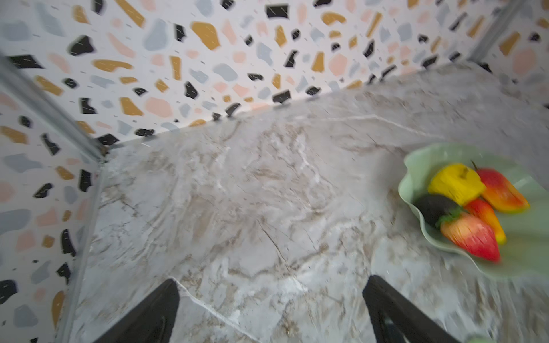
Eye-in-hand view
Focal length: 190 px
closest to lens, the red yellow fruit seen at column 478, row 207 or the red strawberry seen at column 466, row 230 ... The red strawberry
